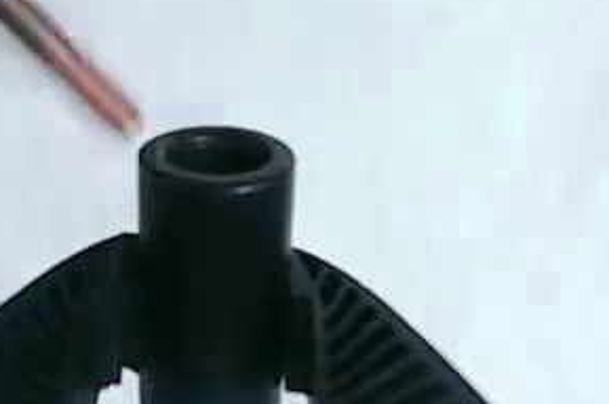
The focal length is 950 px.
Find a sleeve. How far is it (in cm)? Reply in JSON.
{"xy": [215, 243], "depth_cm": 12.1}
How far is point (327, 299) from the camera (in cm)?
12.7
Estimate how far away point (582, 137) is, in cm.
25.6
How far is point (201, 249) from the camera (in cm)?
12.1
